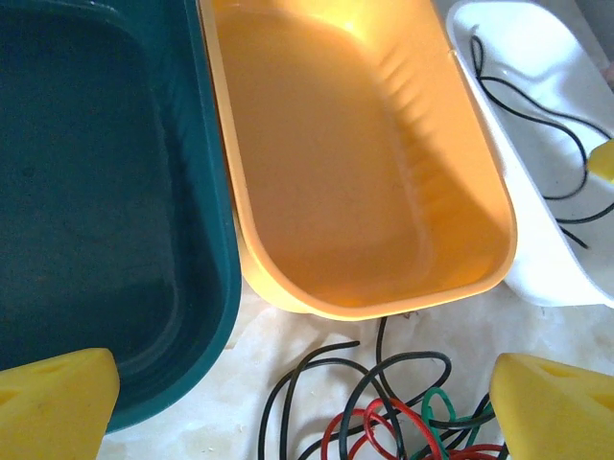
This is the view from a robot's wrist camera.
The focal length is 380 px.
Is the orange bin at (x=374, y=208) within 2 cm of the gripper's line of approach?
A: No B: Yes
A
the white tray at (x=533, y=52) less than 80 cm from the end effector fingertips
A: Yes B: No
A
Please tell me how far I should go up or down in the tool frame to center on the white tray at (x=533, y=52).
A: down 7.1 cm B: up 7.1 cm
B
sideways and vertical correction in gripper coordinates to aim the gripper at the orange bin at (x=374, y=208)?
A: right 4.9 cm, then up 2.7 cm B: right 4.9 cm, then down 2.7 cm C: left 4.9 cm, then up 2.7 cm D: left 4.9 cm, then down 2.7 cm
B
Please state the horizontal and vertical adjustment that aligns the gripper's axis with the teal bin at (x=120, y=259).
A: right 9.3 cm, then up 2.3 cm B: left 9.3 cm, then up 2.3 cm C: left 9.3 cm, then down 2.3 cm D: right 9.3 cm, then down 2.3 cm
C
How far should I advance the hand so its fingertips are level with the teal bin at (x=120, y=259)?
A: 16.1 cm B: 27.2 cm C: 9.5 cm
C
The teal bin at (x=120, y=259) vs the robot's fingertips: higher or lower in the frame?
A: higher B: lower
A
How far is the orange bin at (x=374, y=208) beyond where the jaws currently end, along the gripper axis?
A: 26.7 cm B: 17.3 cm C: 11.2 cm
B
